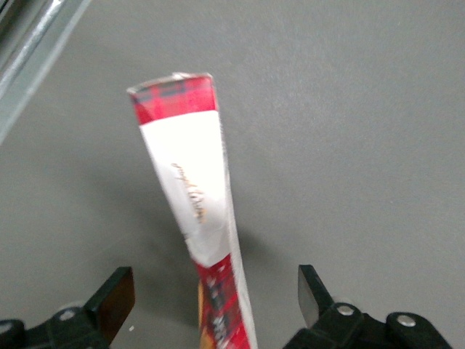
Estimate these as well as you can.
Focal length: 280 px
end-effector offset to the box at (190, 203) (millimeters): left 9, up 44, back 19
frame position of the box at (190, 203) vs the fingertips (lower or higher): higher
